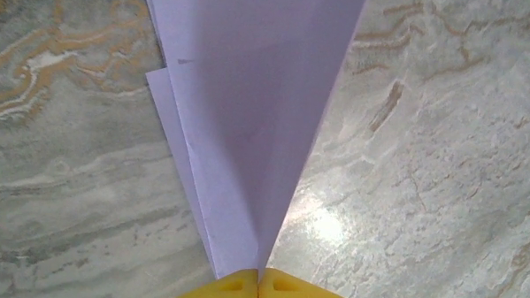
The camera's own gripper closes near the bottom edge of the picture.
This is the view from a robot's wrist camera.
Query: Tell me whether the jaws would still fall short of the folded pale lilac paper plane at (256, 79) once pushed 0.03 metres along their axis.
Result: Yes.
